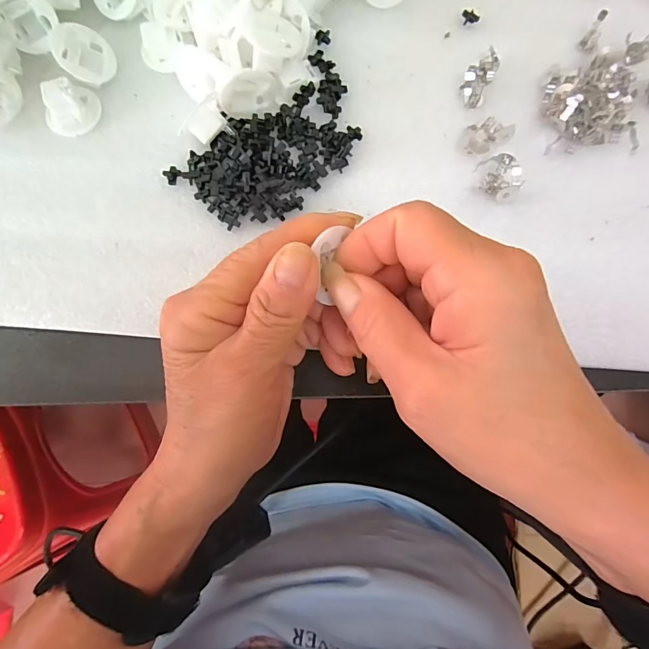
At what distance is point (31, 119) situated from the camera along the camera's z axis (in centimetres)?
24.4

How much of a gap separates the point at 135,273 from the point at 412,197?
164 mm

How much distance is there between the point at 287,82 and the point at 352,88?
4.0 centimetres

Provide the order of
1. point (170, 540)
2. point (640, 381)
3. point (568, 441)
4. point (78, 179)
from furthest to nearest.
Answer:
point (78, 179) → point (640, 381) → point (170, 540) → point (568, 441)

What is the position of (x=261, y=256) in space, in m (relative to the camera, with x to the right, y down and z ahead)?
(-0.025, -0.027, 0.158)

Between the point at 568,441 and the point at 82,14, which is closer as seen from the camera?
the point at 568,441

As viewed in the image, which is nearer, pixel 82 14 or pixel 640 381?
pixel 640 381

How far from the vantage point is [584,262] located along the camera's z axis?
22.1cm

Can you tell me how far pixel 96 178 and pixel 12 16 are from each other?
9.7 centimetres

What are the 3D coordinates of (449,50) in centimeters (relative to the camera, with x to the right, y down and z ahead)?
(7.6, -16.7, 24.5)

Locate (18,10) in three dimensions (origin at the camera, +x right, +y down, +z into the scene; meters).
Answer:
(-0.174, -0.179, 0.227)

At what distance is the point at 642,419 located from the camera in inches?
38.88

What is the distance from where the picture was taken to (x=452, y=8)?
0.248 meters

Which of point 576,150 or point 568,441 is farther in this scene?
point 576,150

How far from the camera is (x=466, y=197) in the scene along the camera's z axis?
22.9 centimetres

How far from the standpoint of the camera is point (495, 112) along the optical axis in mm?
237

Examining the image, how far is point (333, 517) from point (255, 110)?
29.3cm

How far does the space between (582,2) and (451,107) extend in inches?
4.35

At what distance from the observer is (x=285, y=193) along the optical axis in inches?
9.05

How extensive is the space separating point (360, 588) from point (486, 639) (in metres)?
0.090

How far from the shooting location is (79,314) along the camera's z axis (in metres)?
0.224

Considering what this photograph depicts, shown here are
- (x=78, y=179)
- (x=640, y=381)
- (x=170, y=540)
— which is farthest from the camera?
(x=78, y=179)

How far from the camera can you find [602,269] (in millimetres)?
220
